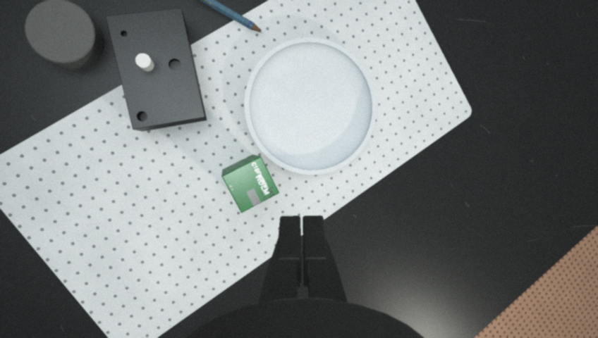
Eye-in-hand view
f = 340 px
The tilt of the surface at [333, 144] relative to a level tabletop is 0 degrees.
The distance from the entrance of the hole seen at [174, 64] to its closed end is 0.8 cm.
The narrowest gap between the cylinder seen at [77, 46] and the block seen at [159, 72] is 1.5 cm.
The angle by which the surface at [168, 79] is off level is 0 degrees.
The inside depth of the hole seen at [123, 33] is 0.7 cm.
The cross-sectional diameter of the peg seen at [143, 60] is 1.2 cm.
